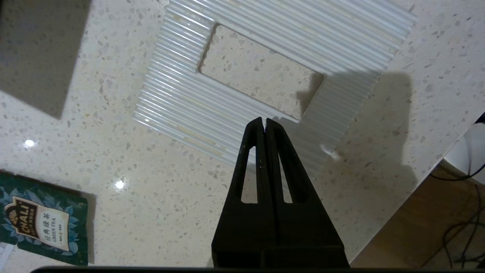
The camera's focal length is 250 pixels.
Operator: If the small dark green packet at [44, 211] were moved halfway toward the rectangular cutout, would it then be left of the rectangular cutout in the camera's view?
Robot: Yes
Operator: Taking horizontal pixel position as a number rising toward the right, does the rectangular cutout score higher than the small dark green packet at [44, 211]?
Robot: Yes
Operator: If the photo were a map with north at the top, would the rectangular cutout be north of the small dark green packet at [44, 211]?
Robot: Yes
